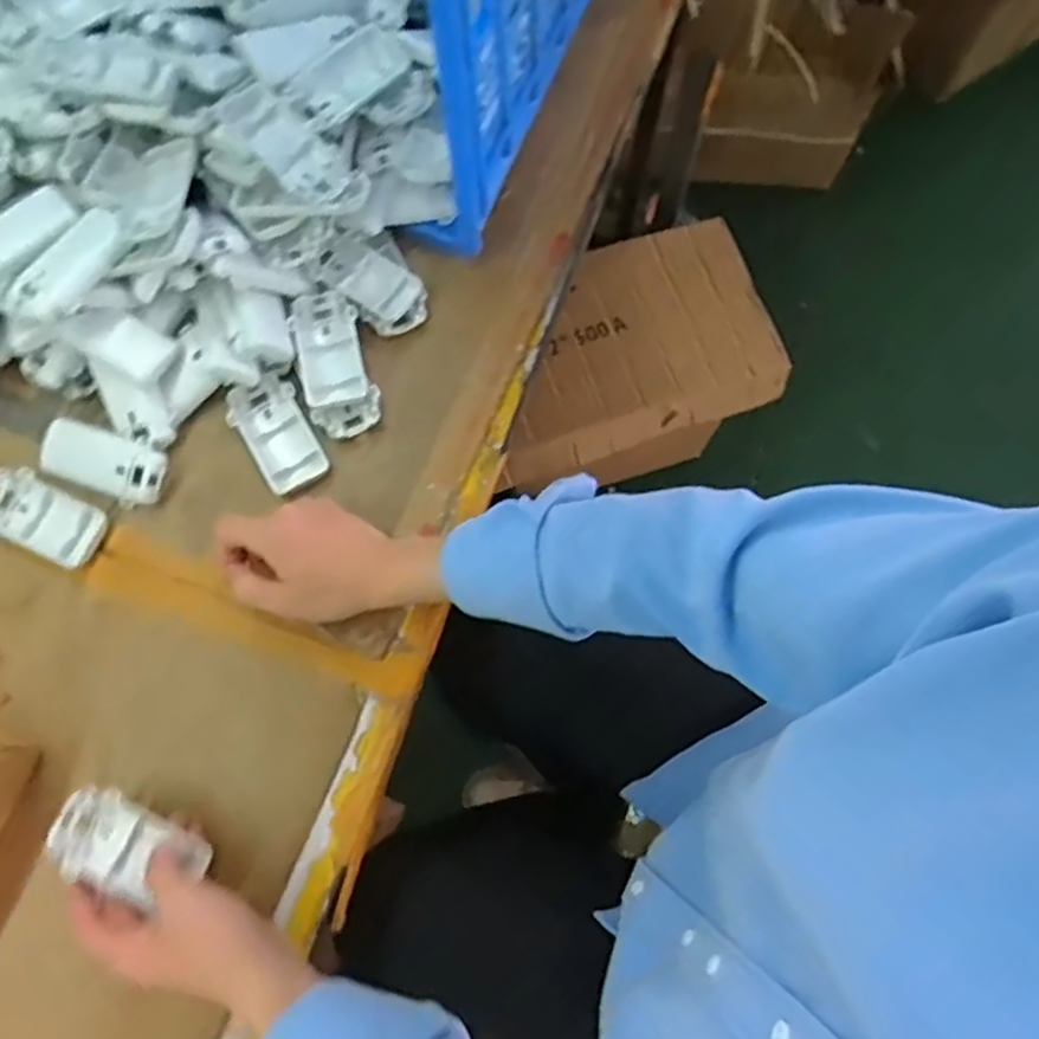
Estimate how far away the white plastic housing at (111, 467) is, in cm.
58.1
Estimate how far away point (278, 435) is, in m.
0.588
